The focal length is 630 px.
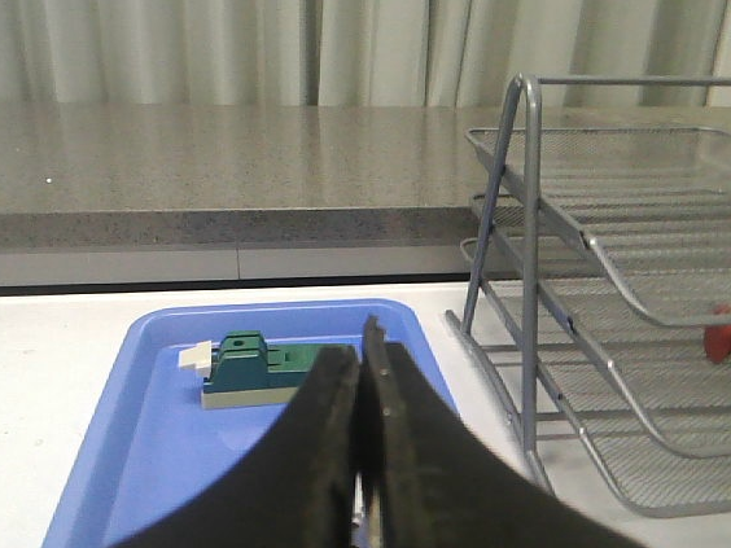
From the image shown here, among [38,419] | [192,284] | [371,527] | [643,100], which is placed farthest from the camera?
[643,100]

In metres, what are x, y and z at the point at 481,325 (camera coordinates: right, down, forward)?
(0.116, 0.052, 0.642)

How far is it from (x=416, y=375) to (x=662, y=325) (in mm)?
283

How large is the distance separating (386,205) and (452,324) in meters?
0.156

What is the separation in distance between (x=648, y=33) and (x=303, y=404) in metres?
1.380

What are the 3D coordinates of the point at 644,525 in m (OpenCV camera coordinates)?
(0.181, 0.162, 0.426)

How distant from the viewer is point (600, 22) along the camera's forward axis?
1245 millimetres

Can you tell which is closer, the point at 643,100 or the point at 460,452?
the point at 460,452

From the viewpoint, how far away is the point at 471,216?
71.7 centimetres

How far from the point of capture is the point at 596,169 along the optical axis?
2.065 feet

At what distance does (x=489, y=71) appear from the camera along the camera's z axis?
4.157 feet

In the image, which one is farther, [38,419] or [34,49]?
[34,49]

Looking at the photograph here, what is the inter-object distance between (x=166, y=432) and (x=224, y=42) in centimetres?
87.6

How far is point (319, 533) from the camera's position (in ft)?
0.216

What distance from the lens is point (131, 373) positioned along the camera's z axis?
522mm

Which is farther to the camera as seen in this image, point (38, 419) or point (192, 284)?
point (192, 284)

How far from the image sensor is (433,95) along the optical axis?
4.180 feet

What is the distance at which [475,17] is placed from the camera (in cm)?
121.2

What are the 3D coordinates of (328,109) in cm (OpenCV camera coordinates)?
(-7.3, -32.4, 123.6)

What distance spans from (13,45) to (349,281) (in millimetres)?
874

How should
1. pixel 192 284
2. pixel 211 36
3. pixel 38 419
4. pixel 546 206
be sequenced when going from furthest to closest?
pixel 211 36 → pixel 192 284 → pixel 38 419 → pixel 546 206

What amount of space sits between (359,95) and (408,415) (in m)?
1.224

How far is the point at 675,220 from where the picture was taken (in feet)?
1.788
